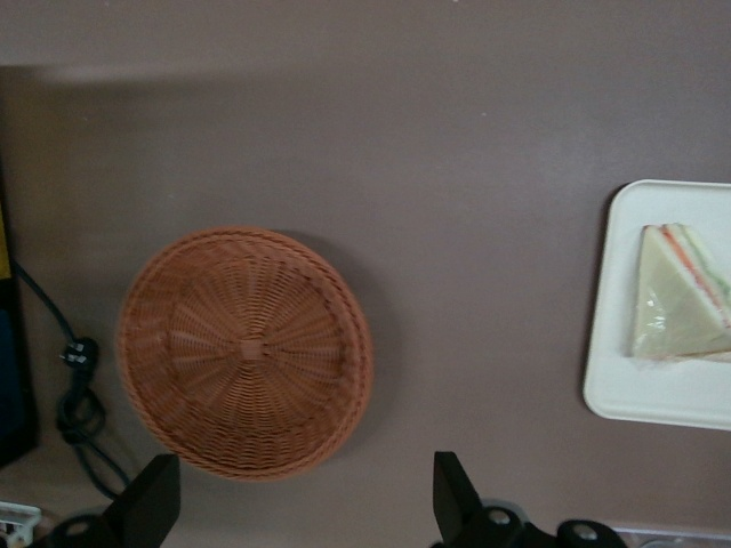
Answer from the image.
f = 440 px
In terms of distance to the camera, which is greater: pixel column 64, row 435 or pixel column 524, row 140?
pixel column 64, row 435

pixel column 656, row 82 further than 62 cm from cam
Reply YES or NO.
NO

Not the pixel distance, the real one: how far is pixel column 265, row 203 from pixel column 524, row 140, in centimeters? No need to be exact.
30 cm

What's the range from the camera to pixel column 517, row 365, in centimeters? No need to be exact.
51 cm

Tell me how far into the scene pixel column 690, row 23 sits, measured from the camera. Report lengths in centimeters. No need to be exact.
44 cm

Need depth of pixel column 265, row 203 from the camera. Report lengths in centimeters. No need to be exact.
51 cm

At what distance from the camera does pixel column 315, row 291 appear, in centimeters? No need to be exact.
51 cm

